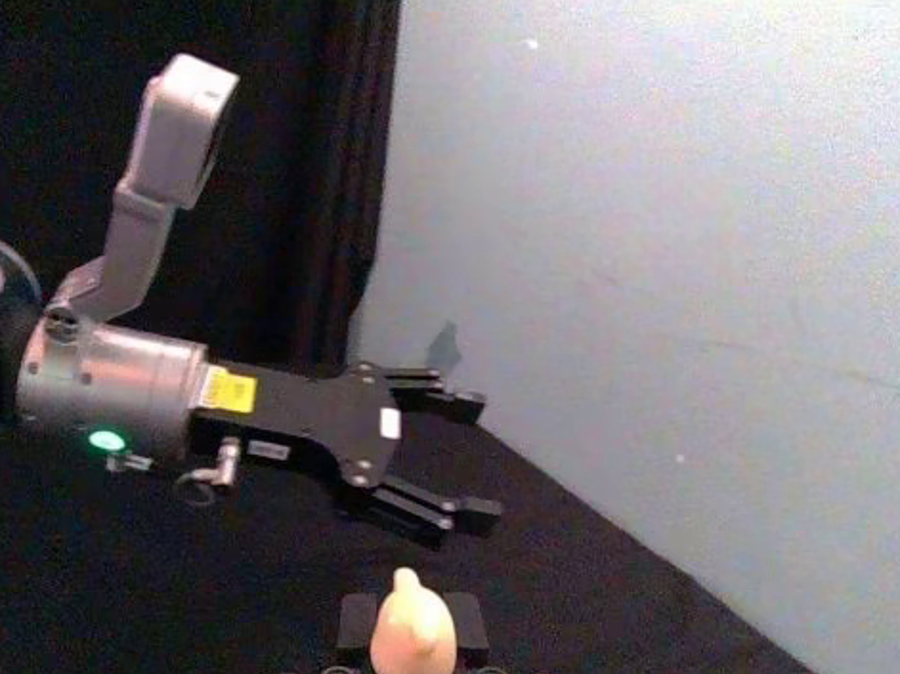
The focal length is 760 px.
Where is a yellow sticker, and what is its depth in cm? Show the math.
Pixel: (228, 392)
Opposite edges: (205, 385), (254, 395)
Size in the image = sqrt((254 - 205)^2 + (395 - 385)^2) = 50 px
Physical size: about 2.3 cm
Distance = focal length * physical size / size in the image = 760 * 2.3 / 50 = 35.0 cm
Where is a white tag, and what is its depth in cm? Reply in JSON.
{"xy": [388, 421], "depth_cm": 36.6}
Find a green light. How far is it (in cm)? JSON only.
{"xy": [104, 440], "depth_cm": 34.4}
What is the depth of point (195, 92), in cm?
25.2
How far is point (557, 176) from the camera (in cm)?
67.8
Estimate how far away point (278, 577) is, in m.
0.460
